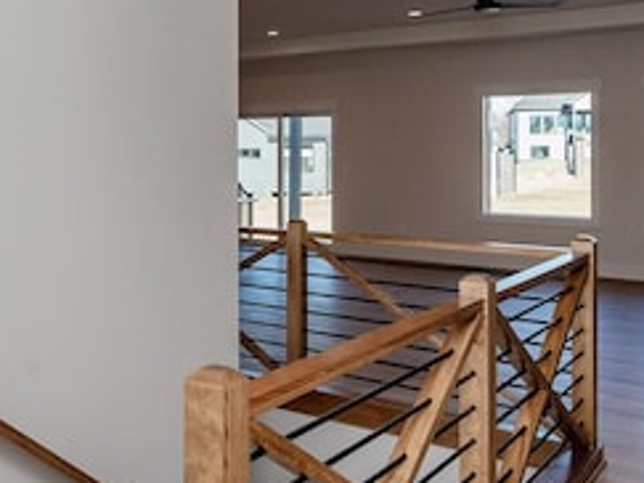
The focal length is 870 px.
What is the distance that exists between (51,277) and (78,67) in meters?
0.74

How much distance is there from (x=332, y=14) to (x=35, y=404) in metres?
6.83

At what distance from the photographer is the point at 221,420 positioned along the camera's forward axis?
169 cm

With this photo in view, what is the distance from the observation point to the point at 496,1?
26.3 ft

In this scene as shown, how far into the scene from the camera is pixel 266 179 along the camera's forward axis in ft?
39.2

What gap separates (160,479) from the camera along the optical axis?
3406 millimetres

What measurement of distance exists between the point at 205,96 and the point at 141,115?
1.42 feet

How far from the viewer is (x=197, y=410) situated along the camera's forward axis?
1706mm

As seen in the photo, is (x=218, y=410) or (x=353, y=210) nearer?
(x=218, y=410)

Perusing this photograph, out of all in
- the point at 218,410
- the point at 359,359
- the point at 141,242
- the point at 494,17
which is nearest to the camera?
the point at 218,410

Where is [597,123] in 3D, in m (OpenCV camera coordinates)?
(2.74, -1.25, 9.90)

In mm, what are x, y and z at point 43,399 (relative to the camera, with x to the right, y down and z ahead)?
(-926, 531, 2812)

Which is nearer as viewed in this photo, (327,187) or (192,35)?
(192,35)

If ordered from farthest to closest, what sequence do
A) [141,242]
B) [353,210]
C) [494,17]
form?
[353,210]
[494,17]
[141,242]

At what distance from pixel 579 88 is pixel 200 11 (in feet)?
23.4

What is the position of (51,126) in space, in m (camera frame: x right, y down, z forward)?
(-0.90, -0.39, 2.80)

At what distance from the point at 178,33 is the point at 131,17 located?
0.30 m

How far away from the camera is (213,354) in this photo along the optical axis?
367 cm

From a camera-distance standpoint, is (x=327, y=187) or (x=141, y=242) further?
(x=327, y=187)

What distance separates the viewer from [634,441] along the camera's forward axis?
181 inches

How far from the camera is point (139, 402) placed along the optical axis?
3.26 meters

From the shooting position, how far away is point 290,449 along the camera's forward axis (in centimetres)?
197

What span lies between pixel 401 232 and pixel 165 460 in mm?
7655
